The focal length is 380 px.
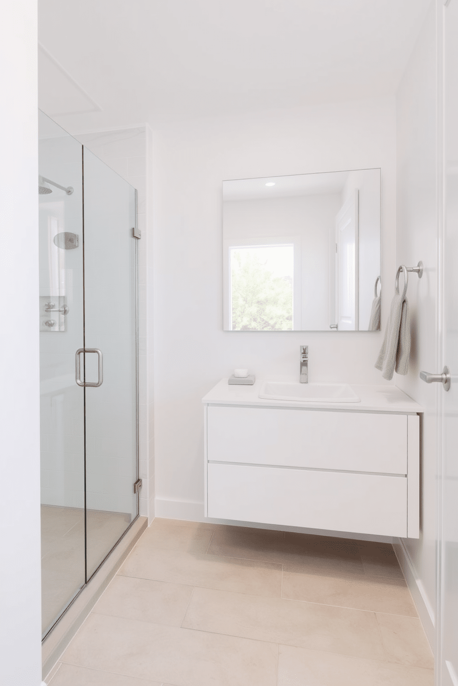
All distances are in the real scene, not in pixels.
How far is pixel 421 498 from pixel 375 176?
163 centimetres

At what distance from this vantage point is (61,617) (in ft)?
4.77

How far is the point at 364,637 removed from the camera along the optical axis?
4.81ft

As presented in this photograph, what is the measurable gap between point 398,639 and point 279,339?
4.70ft

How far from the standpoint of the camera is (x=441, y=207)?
1.17 meters

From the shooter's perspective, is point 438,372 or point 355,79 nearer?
point 438,372

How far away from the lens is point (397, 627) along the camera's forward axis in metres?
1.52

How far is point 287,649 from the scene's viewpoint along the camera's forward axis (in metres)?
1.41

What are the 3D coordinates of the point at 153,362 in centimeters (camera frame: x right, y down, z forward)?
(-47, 12, 237)

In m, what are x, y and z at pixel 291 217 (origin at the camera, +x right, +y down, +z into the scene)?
(0.35, -0.71, 2.17)

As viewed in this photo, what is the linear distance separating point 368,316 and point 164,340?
1201mm

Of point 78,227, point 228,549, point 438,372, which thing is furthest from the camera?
point 228,549

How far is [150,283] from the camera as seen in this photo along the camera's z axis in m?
2.31

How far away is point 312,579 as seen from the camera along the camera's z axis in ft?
5.93

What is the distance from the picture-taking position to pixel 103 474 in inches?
74.2

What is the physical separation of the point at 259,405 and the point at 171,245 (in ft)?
3.79

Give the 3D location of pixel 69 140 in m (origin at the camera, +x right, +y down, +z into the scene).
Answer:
(-0.63, -0.80, 1.52)

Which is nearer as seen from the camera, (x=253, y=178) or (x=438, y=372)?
(x=438, y=372)

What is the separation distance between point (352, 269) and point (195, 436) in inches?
53.2

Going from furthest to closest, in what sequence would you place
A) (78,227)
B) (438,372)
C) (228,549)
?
(228,549), (78,227), (438,372)

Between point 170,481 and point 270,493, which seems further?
point 170,481

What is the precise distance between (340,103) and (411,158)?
0.61 meters

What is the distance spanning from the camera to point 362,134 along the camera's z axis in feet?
6.86
